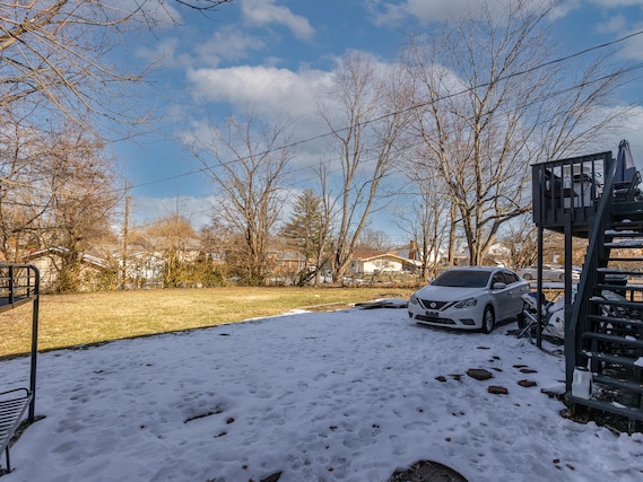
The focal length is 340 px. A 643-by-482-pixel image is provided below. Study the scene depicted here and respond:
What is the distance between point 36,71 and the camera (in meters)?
4.25

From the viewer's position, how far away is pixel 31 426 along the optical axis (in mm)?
3191

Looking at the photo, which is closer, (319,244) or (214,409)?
(214,409)

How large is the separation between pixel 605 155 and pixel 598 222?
1.78 m

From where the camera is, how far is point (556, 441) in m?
2.96

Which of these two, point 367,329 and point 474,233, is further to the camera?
point 474,233

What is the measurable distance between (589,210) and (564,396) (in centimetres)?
299

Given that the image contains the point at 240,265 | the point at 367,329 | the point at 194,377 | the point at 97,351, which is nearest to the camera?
the point at 194,377

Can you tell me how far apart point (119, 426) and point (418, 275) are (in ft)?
72.2

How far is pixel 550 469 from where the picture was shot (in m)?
2.56

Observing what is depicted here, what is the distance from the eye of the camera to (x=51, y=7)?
4.21m

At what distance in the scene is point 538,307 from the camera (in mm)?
6172

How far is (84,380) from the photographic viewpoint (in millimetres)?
4429

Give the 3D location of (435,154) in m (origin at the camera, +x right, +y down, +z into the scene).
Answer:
(5.92, -4.51, 17.60)

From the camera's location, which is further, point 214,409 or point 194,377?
point 194,377

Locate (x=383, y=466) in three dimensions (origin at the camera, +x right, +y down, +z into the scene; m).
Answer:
(0.48, 1.74, 2.61)

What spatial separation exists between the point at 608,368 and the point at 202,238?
69.7ft

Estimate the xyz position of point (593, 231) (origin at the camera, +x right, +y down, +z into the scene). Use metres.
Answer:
(3.25, -0.11, 4.04)

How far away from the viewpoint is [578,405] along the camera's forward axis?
3.51 m

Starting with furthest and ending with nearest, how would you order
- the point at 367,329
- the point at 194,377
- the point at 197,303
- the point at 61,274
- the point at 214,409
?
the point at 61,274 > the point at 197,303 > the point at 367,329 > the point at 194,377 > the point at 214,409

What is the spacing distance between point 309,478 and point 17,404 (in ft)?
8.39

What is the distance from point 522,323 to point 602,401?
4185mm

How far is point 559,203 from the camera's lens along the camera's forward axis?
5.71 metres
